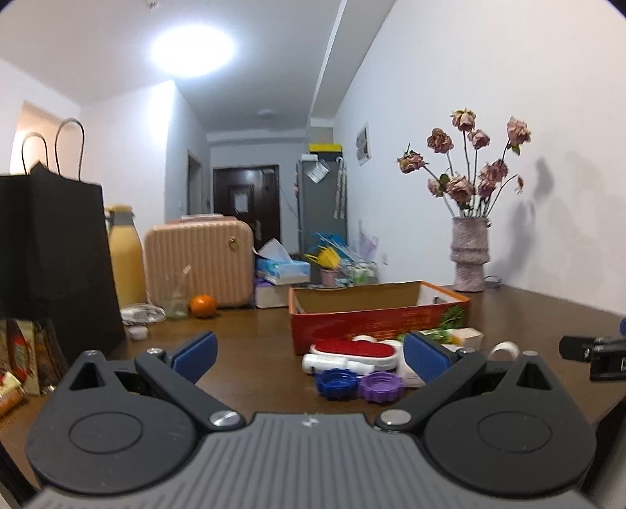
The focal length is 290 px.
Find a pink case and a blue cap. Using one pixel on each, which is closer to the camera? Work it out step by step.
Pink case: pixel (198, 259), depth ≈ 71.6 cm
Blue cap: pixel (337, 384), depth ≈ 34.1 cm
Comparison: 34.1 < 71.6
Closer to the camera: blue cap
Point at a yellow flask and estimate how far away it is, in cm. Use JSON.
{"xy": [123, 259], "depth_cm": 69.4}
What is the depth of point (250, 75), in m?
2.72
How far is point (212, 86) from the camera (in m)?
2.84
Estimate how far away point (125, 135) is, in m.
2.48
